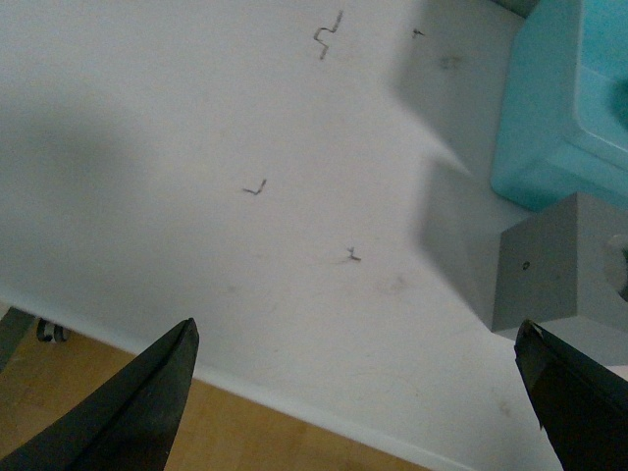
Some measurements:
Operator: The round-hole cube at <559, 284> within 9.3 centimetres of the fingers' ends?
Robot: no
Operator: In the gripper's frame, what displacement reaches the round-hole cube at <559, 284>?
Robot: right: 14.9 centimetres, then down: 7.9 centimetres, then forward: 12.5 centimetres
